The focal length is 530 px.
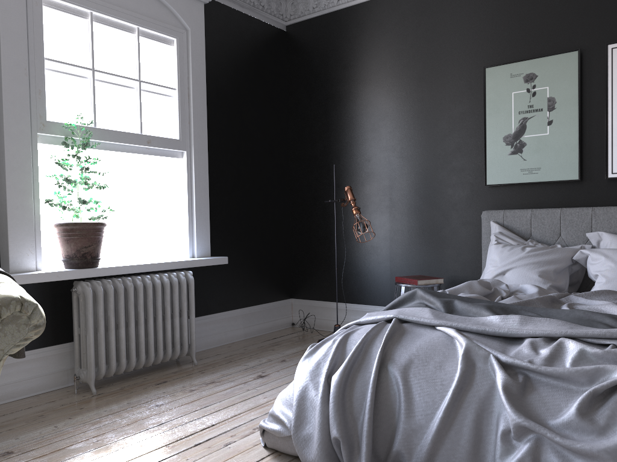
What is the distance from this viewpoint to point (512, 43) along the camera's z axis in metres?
4.72

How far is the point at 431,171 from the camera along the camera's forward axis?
5218 mm

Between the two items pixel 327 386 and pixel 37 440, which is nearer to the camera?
pixel 327 386

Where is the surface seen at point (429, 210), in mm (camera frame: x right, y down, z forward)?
(1186, -309, 5246)

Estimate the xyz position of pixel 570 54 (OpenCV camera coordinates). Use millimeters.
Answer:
(2154, -1543, 4396)

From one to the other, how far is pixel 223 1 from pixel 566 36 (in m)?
3.26

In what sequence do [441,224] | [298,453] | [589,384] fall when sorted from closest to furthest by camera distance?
[589,384], [298,453], [441,224]

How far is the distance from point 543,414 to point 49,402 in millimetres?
3223

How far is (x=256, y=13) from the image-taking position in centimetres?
582

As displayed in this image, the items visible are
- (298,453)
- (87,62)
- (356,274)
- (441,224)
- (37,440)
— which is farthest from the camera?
(356,274)

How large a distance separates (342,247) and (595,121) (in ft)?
8.84

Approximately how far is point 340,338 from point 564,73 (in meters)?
3.20

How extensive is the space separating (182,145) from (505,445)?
3795mm

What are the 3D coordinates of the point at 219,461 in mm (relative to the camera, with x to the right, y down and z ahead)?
(-460, 1131, 2749)

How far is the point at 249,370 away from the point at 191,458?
1666mm

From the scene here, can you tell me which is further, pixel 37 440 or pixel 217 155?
pixel 217 155

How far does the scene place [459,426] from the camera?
219 centimetres

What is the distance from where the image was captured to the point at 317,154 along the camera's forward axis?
603 centimetres

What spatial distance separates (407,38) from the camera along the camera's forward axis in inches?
209

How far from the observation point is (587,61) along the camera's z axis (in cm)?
437

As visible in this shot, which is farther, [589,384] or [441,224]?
[441,224]

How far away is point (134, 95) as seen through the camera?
14.8 feet

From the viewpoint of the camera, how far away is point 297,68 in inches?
242
